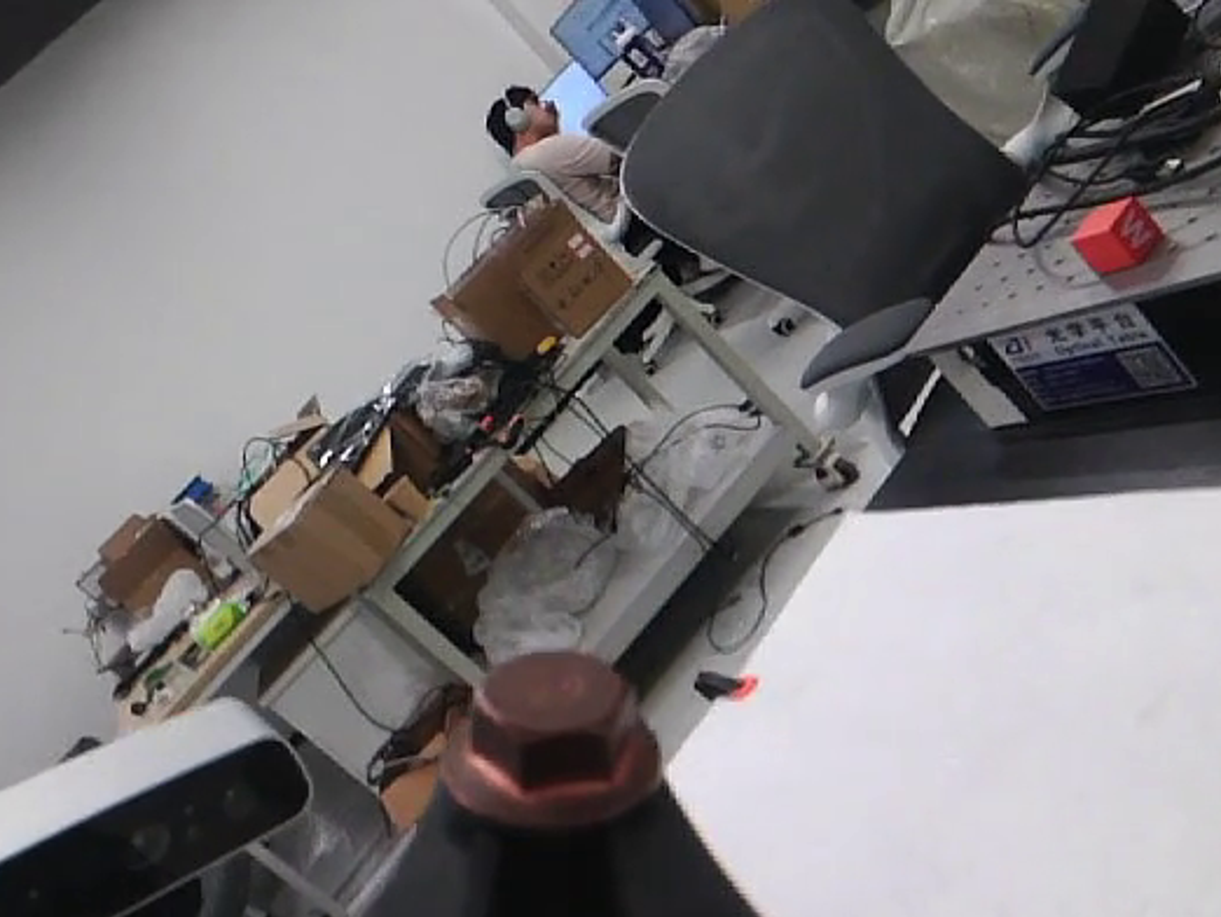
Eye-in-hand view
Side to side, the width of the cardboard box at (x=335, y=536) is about 26.4 cm.
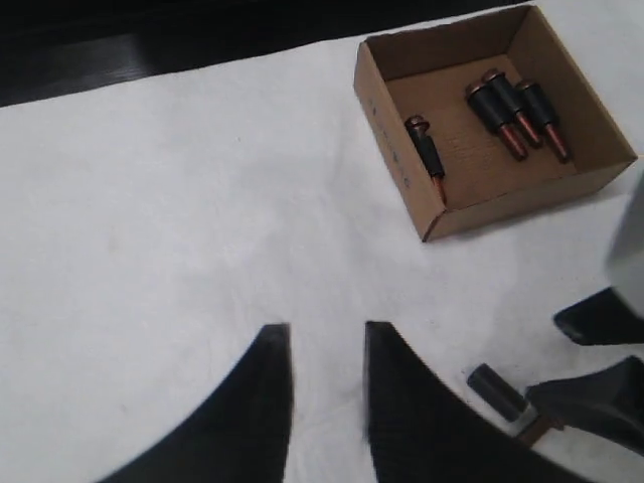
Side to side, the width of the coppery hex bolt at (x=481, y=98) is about 2.2 cm.
